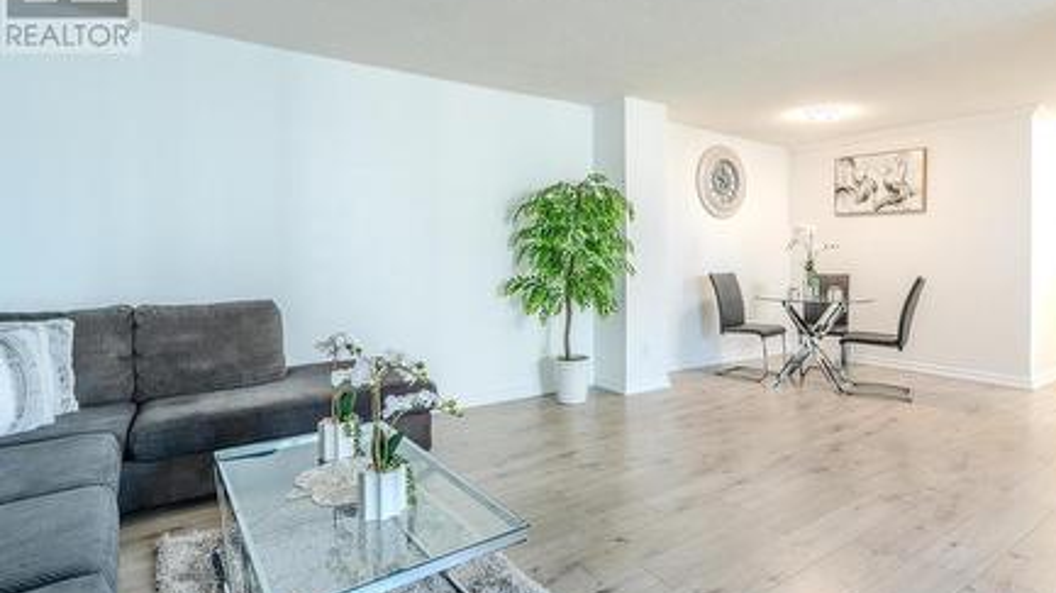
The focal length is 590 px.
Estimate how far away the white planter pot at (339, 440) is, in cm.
204.1
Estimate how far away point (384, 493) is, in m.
1.650
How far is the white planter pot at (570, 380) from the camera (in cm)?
433.2
